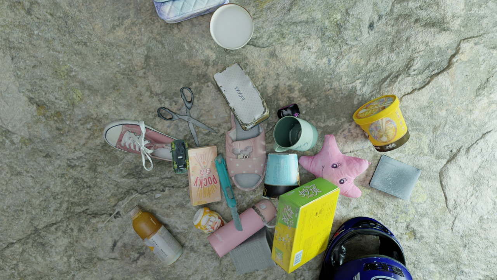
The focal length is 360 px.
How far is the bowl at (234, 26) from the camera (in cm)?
92.8
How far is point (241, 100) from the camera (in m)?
0.90
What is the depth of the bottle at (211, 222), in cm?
100.1
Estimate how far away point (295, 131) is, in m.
0.90
